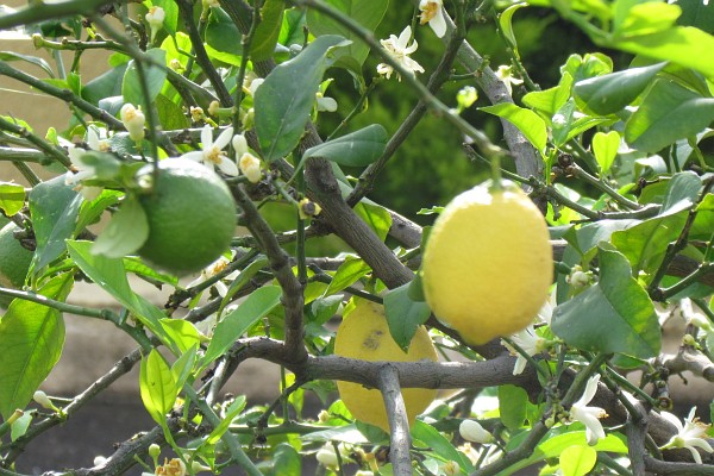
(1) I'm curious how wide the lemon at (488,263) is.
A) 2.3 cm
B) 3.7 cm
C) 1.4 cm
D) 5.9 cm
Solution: D
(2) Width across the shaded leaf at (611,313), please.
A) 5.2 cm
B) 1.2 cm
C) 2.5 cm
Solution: A
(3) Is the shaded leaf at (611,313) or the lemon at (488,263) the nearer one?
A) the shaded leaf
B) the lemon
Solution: B
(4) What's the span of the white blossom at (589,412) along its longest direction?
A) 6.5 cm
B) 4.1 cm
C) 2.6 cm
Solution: B
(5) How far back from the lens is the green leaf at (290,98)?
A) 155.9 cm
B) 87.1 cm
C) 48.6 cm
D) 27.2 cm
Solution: B
